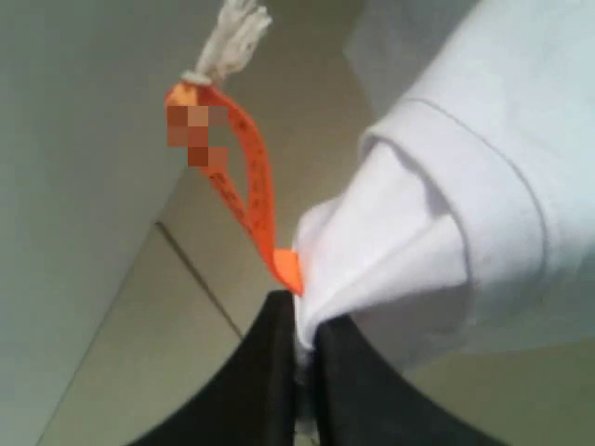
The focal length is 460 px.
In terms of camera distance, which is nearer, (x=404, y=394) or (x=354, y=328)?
(x=404, y=394)

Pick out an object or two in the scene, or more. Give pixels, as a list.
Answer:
- orange neck tag (252, 186)

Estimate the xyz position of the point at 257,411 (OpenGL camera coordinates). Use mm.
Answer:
(-6, -30, -67)

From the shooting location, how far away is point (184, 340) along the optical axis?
0.54 m

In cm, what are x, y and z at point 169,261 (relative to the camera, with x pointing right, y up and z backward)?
(-15.4, -7.2, -55.9)

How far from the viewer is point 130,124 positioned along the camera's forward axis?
0.40m

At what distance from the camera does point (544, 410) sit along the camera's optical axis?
1.029 ft

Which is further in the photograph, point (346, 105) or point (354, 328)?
point (346, 105)

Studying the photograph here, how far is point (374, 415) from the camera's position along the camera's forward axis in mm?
65

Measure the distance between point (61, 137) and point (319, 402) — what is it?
1.142ft

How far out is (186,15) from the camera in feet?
1.20

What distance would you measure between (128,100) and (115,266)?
22.6cm

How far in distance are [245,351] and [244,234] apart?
40.3 cm

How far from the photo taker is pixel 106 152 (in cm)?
40.6

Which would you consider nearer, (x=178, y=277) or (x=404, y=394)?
(x=404, y=394)

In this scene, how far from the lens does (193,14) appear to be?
14.53 inches

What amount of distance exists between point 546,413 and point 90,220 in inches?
16.38

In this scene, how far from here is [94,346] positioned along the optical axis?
0.65 m
